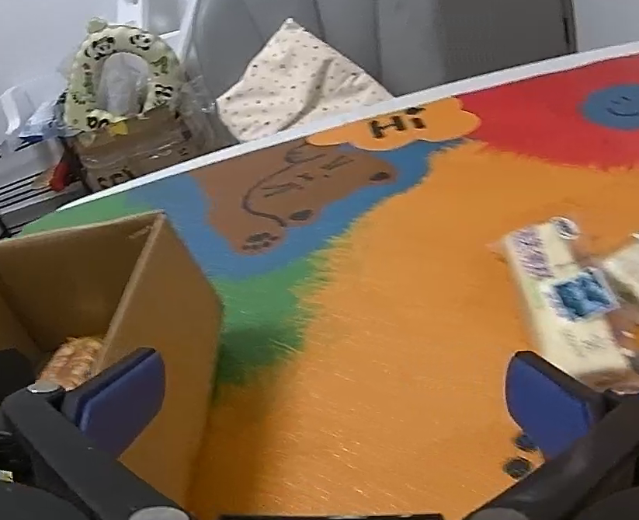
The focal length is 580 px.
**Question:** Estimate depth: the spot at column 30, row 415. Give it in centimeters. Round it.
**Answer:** About 8 centimeters.

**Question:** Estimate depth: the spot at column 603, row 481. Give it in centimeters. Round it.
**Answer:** About 7 centimeters.

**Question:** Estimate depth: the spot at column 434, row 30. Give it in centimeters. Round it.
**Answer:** About 95 centimeters.

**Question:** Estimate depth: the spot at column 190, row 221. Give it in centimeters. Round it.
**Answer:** About 51 centimeters.

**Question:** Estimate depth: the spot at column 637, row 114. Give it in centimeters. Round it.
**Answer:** About 44 centimeters.

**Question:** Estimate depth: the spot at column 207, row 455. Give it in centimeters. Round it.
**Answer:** About 30 centimeters.

